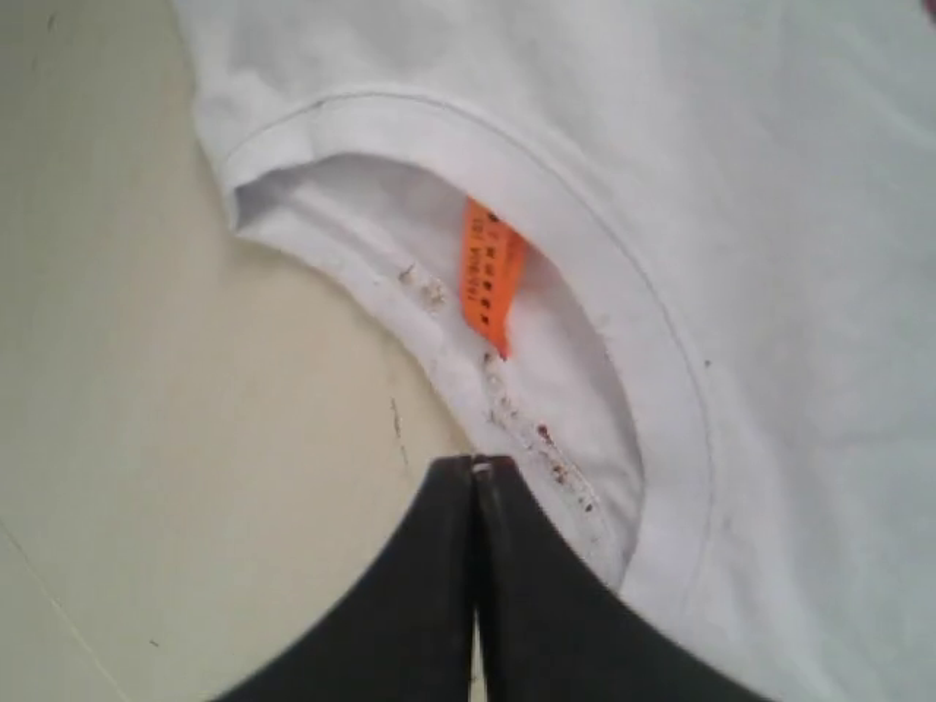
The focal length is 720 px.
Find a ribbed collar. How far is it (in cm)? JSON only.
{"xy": [614, 293], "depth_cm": 18.7}
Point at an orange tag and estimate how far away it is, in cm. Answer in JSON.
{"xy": [493, 269], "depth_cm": 19.9}
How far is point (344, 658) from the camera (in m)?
0.065
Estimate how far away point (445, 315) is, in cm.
22.1
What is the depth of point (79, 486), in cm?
36.5
